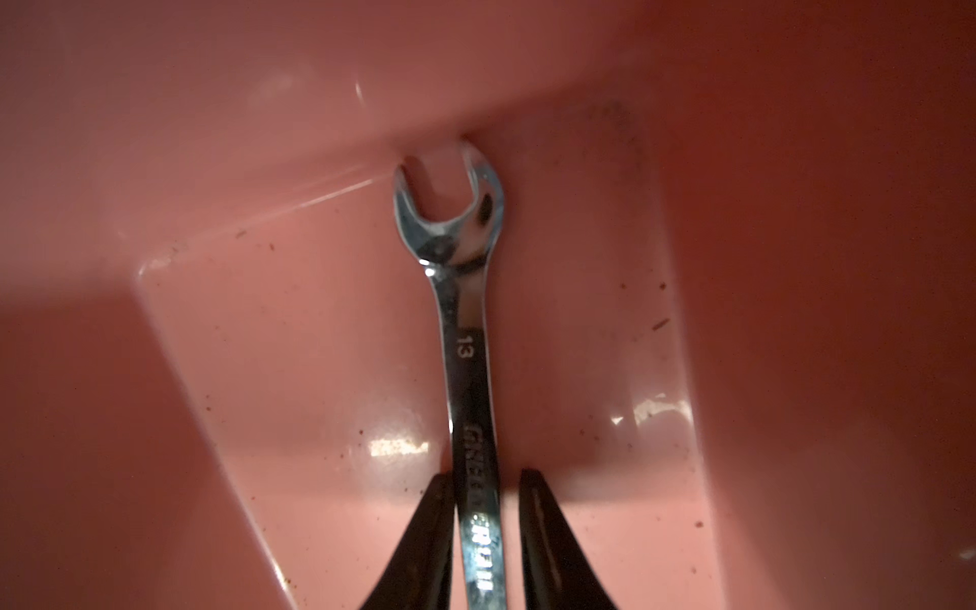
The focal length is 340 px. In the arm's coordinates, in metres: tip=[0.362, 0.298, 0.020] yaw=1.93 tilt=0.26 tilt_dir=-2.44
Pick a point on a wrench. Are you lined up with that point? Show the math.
Wrench: at (452, 246)
Spot straight below the gripper: (484, 494)
Gap right in the image: about -0.009 m
Gap up in the image: about 0.064 m
Image right, in the arm's axes = (cos(yaw), sin(yaw)) = (cos(1.93), sin(1.93)) = (-0.352, 0.936)
Image up, in the arm's axes = (-sin(yaw), cos(yaw)) = (-0.936, -0.352)
Move = gap right * image right + gap up * image up = -0.009 * (-0.352, 0.936) + 0.064 * (-0.936, -0.352) = (-0.057, -0.031) m
New position = tip + move = (0.362, 0.298) + (-0.057, -0.031) = (0.305, 0.267) m
Length of the move = sqrt((-0.057)^2 + (-0.031)^2) = 0.065 m
Lined up (within 0.02 m)? 0.065 >= 0.02, so no
